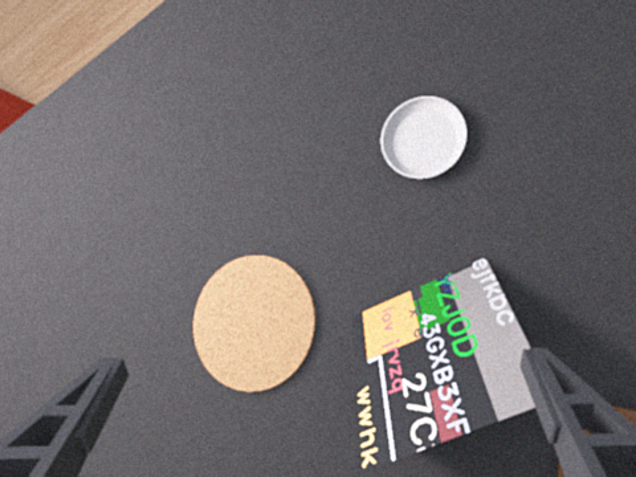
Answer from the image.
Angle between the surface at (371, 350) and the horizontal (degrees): 44
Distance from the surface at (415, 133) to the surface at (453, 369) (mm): 176
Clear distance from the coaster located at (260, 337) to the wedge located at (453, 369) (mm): 27
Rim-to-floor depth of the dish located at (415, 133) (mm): 7
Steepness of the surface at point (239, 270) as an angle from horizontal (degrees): 0
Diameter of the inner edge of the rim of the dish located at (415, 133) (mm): 59
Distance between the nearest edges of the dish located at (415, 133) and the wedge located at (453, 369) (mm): 66
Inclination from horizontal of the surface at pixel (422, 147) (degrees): 0
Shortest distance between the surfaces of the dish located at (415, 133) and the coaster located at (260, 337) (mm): 106
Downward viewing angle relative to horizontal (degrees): 66
